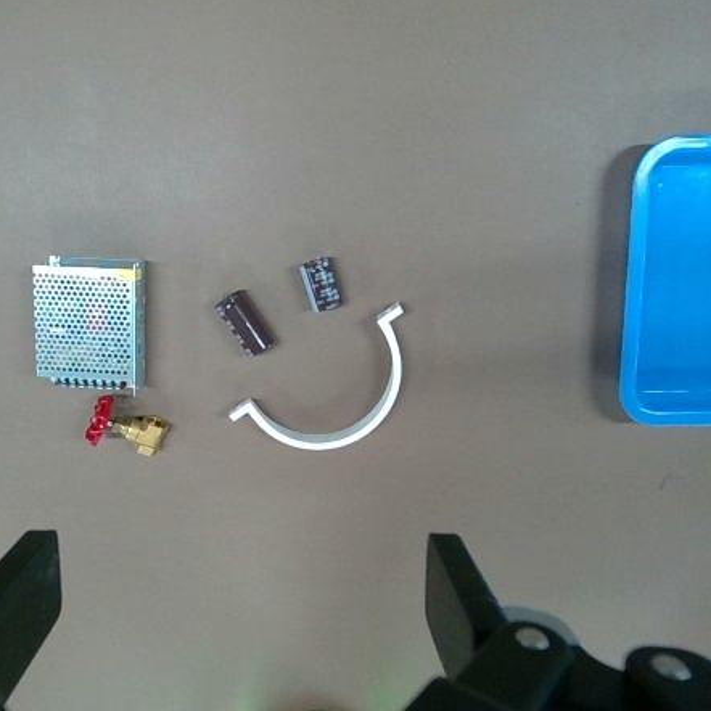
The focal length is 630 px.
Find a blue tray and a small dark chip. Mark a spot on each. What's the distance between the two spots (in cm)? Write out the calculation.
Blue tray: at (706, 317), depth: about 59.4 cm
Small dark chip: at (235, 308), depth: about 60.0 cm
Offset in the image plane: about 45.3 cm
Depth offset = 60.0 - 59.4 = 0.6 cm
Total distance = sqrt(offset in the image plane^2 + depth offset^2) = sqrt(45.3^2 + 0.6^2) = 45.3 cm
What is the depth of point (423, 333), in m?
0.615
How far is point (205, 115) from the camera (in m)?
0.586
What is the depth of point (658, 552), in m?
0.645
